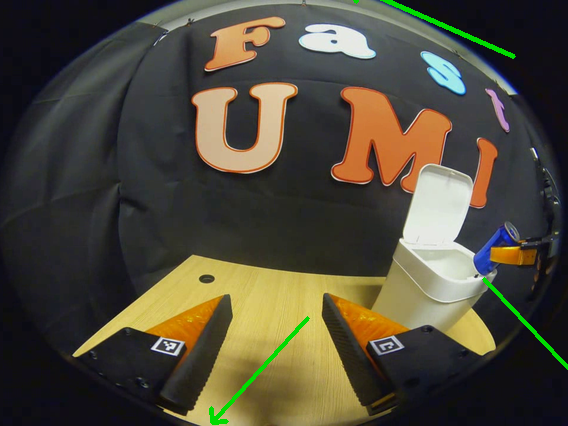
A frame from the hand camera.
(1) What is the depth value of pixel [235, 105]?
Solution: Pixel [235, 105] sits about 18.5 in away.
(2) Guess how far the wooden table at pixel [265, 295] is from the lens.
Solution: It's roughly 22.1 in from the lens.
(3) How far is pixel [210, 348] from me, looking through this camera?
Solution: Looks like 3.1 in.
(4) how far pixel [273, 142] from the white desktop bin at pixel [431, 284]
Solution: About 20.8 in.
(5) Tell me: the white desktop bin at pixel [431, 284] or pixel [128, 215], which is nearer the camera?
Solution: The white desktop bin at pixel [431, 284] is closer to the camera.
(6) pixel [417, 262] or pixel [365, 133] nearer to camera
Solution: pixel [417, 262]
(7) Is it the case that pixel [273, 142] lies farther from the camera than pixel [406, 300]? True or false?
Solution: True
